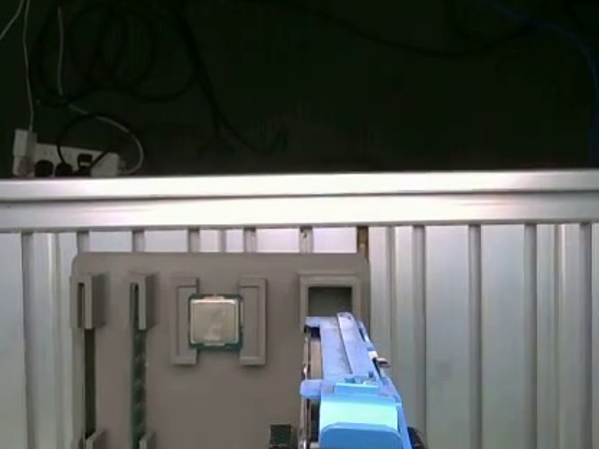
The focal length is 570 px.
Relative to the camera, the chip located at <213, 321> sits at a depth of 15.2 in.
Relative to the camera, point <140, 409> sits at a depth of 15.3 in.
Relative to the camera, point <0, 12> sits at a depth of 49.8 in.
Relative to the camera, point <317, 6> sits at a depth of 48.6 in.
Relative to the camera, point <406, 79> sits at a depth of 48.5 in.
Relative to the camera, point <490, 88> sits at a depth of 48.4 in.
